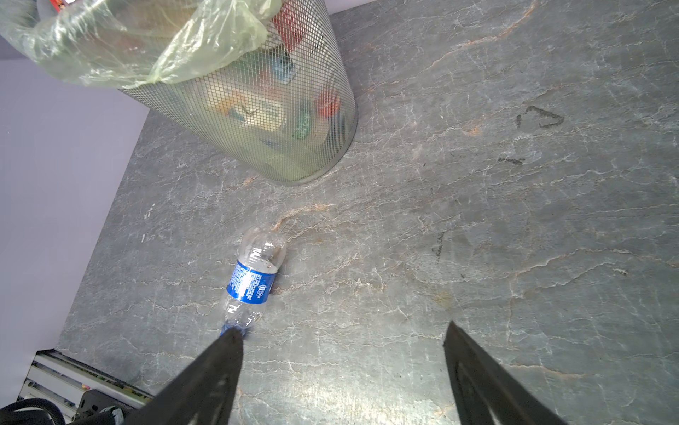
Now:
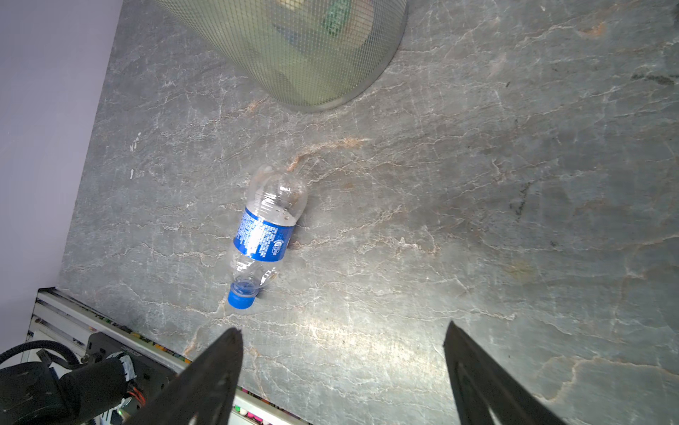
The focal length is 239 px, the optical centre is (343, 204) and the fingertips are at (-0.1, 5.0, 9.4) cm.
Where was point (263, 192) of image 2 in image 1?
[252, 247]
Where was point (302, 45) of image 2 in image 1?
[280, 148]
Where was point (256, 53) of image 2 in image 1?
[248, 153]
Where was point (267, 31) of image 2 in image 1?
[255, 143]
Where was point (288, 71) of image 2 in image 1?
[271, 162]
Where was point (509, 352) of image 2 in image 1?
[440, 366]
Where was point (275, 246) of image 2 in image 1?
[259, 291]
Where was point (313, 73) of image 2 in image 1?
[289, 162]
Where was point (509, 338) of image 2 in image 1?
[439, 354]
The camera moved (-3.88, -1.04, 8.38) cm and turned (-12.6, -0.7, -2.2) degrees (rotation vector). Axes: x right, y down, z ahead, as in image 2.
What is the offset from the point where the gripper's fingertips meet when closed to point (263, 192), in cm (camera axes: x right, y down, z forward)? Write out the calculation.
Match in image 1: (252, 247)
Lens distortion: small
Corrected for the turn = (252, 247) rotated by (12.6, 0.7, 2.2) degrees = (256, 191)
Disparity in x = 256 − 263 = -7 px, too small to triangulate
Depth ≈ 25.1 cm
Right of the camera = (x − centre x) × depth / focal length = (263 − 343) × 25.1 / 239 = -8.4 cm
Down from the camera = (y − centre y) × depth / focal length = (192 − 204) × 25.1 / 239 = -1.3 cm
Offset = (right, down, depth) − fingertips = (-8.4, -1.3, 25.1) − (-0.1, 5.0, 9.4) = (-8.3, -6.3, 15.7) cm
If I closed now, would that point be between the fingertips? no
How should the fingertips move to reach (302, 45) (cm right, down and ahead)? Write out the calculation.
Match in image 1: (280, 148)
Lens distortion: small, but non-square pixels can throw off triangulation
Depth ≈ 20.1 cm
Right of the camera ≈ -3.4 cm
Down from the camera ≈ -12.6 cm
Offset = (right, down, depth) − fingertips = (-3.4, -12.6, 20.1) − (-0.1, 5.0, 9.4) = (-3.3, -17.6, 10.7) cm
If I closed now, would that point be between the fingertips? no
